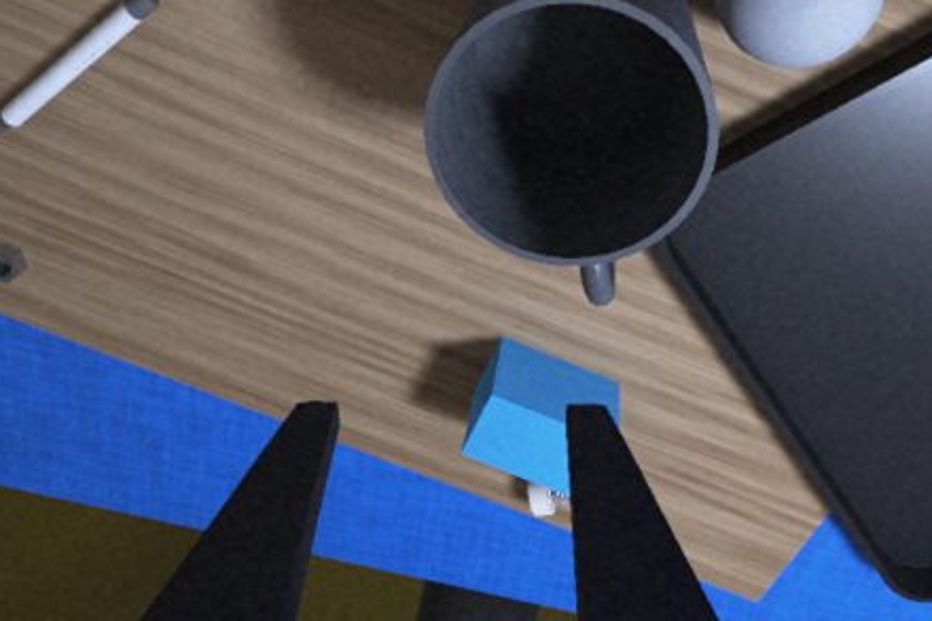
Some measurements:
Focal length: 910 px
From the wrist cam's viewpoint, getting the tool on the spot at pixel (335,501) means going down.
The gripper's remaining advance to be level with the mug is 23.5 cm.
Depth-wise, along the approach, the pen lies in front of the fingers by 25.0 cm.
The gap between the jaw tips and the block is about 25.7 cm.
In the gripper's forward direction, the gap from the tips to the tray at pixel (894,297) measures 21.8 cm.
Seen from the wrist camera, the pen is offset from the fingertips by 17.3 cm to the left.
